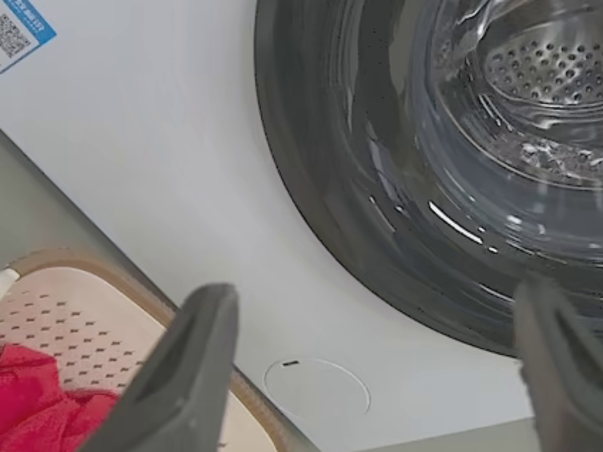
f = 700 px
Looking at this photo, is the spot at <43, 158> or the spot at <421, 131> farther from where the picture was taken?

spot at <43, 158>

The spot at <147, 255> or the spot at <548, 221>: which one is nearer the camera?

spot at <548, 221>

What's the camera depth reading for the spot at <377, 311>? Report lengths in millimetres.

661

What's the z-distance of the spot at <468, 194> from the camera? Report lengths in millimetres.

566

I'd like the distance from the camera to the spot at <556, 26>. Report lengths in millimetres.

481

